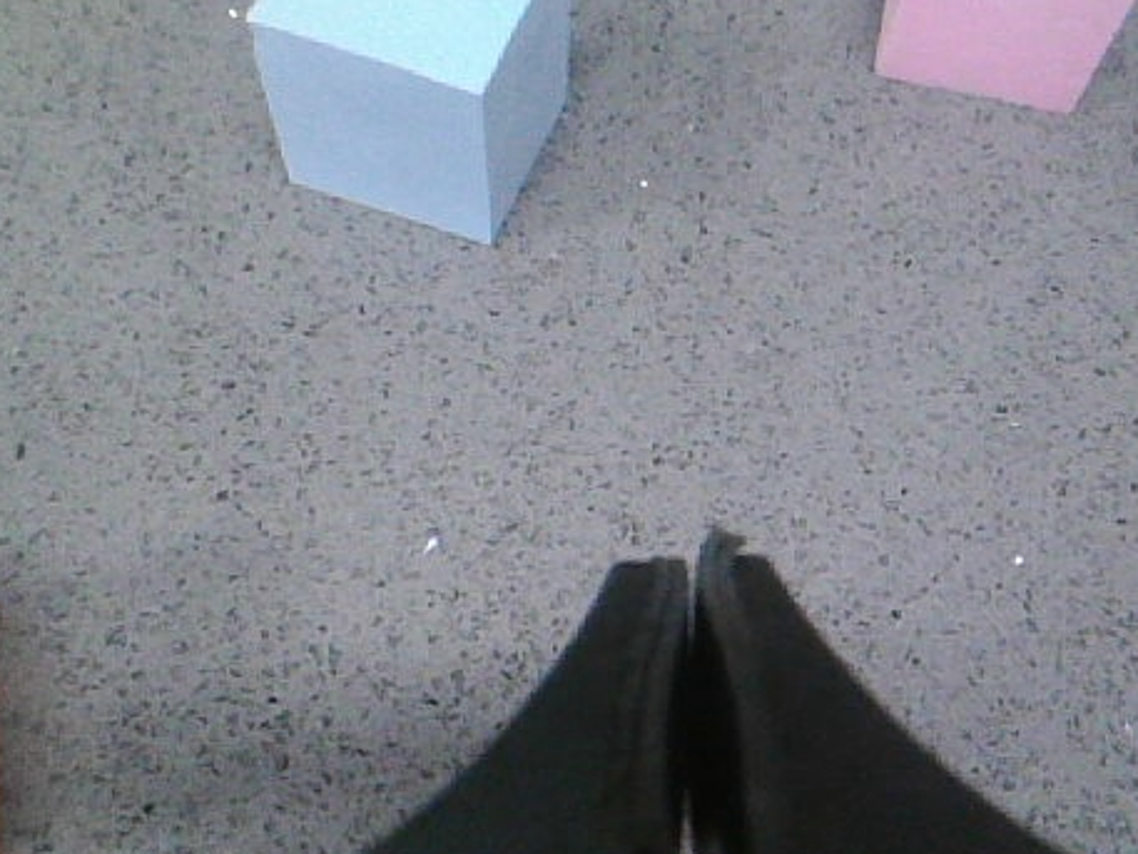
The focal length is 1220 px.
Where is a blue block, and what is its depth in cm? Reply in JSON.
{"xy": [414, 23], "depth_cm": 29.2}
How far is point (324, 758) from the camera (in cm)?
26.1
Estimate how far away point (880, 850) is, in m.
0.068
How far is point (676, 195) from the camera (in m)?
0.349
